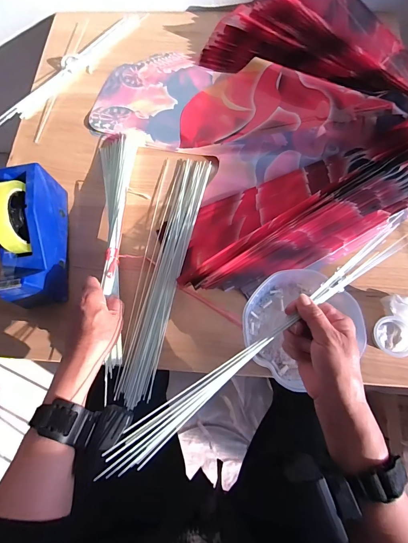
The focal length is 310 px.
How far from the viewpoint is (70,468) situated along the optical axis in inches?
12.71

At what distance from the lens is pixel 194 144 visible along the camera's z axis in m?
0.562

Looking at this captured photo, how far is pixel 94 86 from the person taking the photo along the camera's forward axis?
1.999 ft

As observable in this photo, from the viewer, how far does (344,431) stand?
305mm

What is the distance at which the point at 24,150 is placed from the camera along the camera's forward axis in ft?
1.870

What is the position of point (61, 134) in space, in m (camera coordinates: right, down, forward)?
(-0.279, -0.269, 0.584)

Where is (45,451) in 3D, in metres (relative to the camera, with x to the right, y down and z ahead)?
(-0.156, 0.177, 0.314)

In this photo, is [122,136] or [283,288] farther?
[122,136]

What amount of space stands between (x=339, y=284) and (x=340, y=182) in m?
0.209

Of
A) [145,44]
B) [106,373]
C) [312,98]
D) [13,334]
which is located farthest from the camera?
[145,44]

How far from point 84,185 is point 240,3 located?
0.532 m

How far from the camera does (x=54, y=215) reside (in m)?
0.481

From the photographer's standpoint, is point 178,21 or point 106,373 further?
point 178,21

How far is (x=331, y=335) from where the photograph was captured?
0.319m

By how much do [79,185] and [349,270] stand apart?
0.464m

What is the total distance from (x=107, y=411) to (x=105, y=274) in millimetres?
186

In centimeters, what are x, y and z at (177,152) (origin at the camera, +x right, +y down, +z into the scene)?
(-4.9, -22.4, 56.2)

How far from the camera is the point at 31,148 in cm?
57.0

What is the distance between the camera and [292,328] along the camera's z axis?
1.136 feet

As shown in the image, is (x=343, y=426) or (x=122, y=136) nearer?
(x=343, y=426)

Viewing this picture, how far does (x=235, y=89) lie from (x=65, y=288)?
1.592 ft

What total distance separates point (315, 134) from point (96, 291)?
0.476 meters

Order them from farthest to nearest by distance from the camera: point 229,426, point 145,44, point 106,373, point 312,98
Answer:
point 229,426, point 145,44, point 312,98, point 106,373
